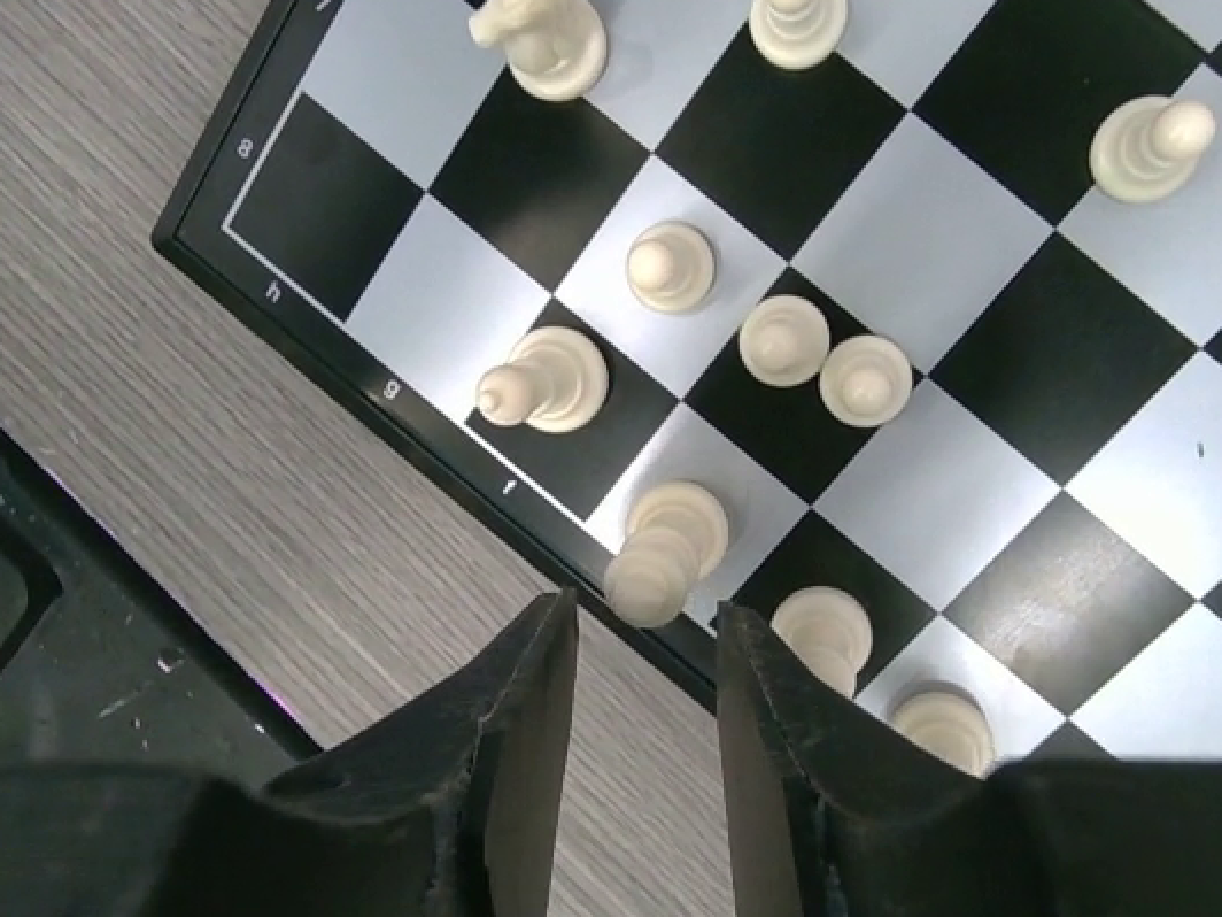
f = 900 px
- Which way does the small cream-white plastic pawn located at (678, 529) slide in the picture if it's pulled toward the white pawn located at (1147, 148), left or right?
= right
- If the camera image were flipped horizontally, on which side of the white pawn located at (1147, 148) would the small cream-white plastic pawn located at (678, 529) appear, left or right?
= right
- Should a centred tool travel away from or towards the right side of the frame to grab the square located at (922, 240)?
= towards
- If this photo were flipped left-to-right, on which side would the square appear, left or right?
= left
